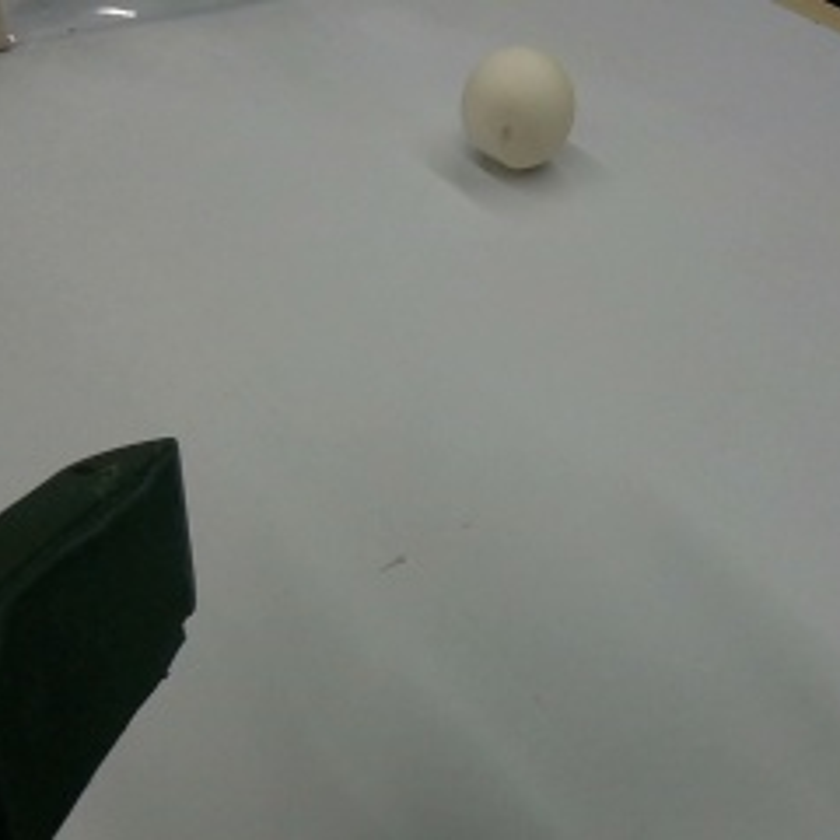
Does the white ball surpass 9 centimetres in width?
No.

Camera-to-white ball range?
About 24.8 centimetres.

